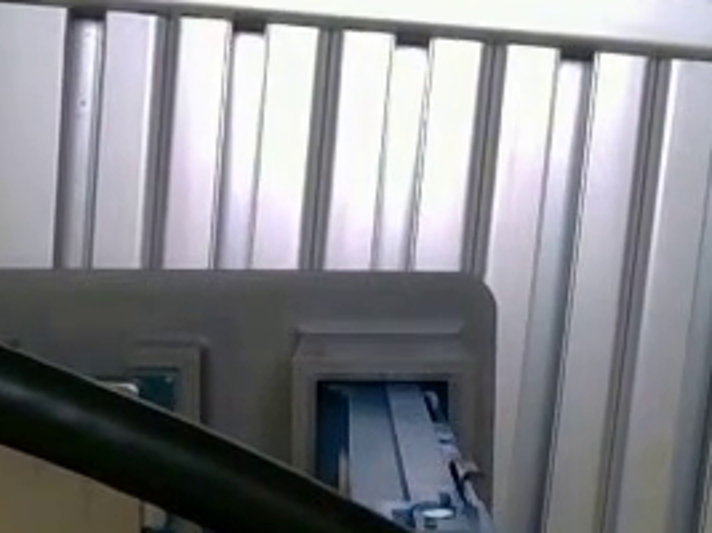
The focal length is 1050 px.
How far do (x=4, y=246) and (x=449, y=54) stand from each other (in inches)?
4.68

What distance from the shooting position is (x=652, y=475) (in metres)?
0.263

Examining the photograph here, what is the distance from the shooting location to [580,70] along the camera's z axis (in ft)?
0.854

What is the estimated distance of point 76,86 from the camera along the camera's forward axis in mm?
258

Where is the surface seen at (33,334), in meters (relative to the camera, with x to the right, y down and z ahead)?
(-0.076, 0.016, 0.243)

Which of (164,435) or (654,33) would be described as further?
(654,33)

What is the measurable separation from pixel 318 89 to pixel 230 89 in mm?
21

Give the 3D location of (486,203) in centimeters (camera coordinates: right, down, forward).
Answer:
(3.2, -1.5, 26.0)

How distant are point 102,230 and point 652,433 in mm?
146

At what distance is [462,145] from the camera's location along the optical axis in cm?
25.9

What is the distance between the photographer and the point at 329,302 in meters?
0.249

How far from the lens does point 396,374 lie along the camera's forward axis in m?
0.214

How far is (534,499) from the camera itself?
263mm

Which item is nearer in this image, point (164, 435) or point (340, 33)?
point (164, 435)

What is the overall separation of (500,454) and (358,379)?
2.50 inches

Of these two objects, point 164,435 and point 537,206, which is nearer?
point 164,435

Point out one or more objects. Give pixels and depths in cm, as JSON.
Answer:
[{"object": "holder", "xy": [254, 337], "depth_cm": 24.8}, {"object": "chip", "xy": [60, 502], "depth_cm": 24.2}]

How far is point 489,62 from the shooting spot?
259 millimetres
